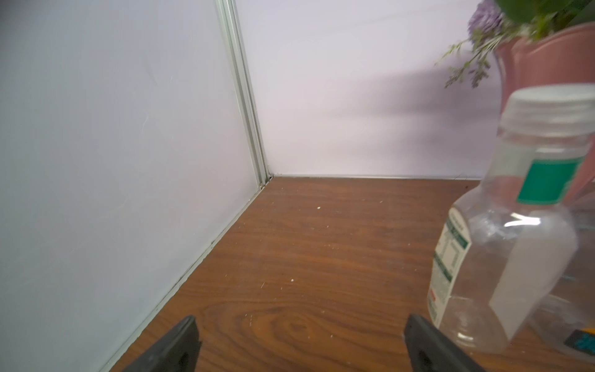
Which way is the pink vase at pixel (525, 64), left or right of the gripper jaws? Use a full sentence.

To reach the pink vase at pixel (525, 64), the hand has to go right.

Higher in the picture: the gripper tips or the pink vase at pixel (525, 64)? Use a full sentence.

In the picture, the pink vase at pixel (525, 64) appears higher than the gripper tips.

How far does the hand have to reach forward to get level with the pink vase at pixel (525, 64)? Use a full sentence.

Only counting the approach direction, the pink vase at pixel (525, 64) is forward of the fingertip plane by 15.7 cm.

